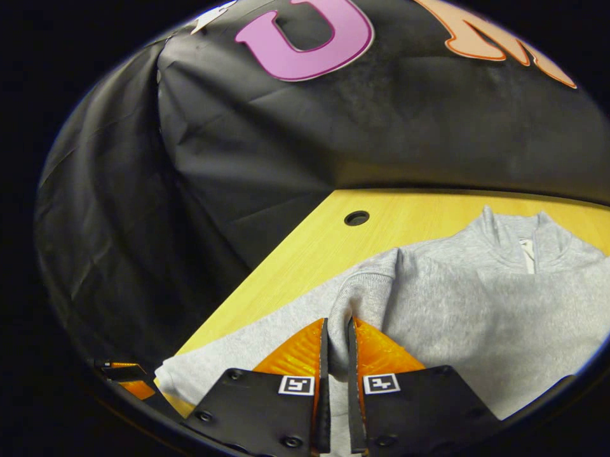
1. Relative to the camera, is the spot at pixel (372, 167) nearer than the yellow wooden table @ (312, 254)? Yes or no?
No
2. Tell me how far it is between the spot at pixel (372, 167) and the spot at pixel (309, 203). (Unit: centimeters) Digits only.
21.0
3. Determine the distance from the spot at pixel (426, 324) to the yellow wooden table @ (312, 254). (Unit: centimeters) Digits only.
24.0
